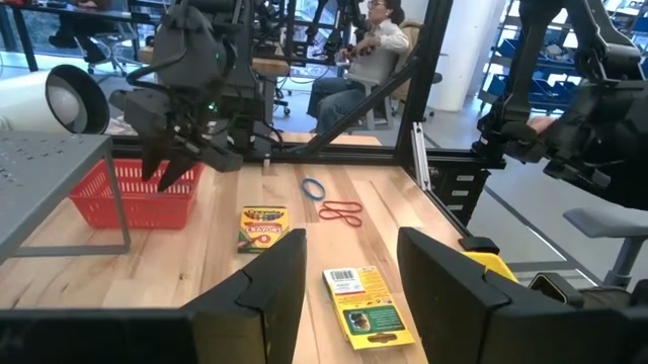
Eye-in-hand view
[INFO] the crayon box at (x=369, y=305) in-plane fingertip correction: right: 3.9 cm / down: 20.1 cm
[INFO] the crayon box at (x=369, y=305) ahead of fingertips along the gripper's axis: 20.7 cm
